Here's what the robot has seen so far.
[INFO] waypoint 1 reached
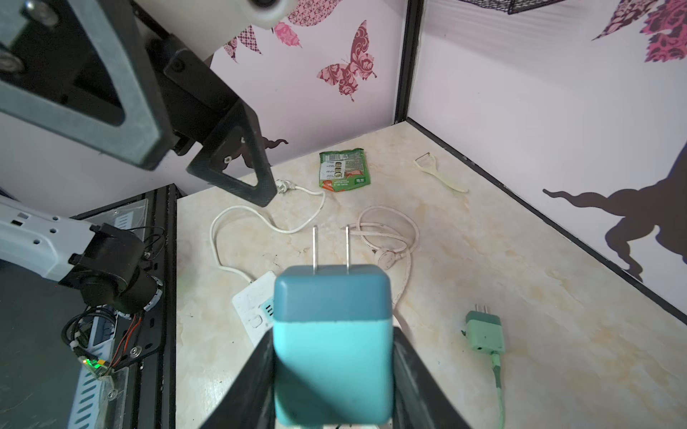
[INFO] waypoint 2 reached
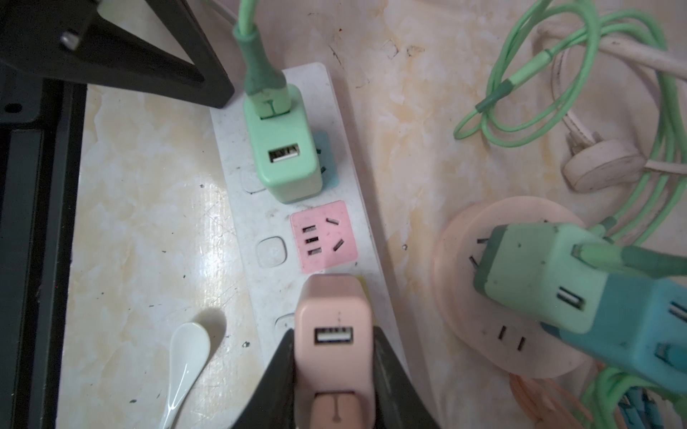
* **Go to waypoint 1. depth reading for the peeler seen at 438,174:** 59.4 cm
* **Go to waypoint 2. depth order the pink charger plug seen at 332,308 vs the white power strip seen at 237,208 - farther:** the white power strip
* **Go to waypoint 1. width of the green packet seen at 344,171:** 12.6 cm
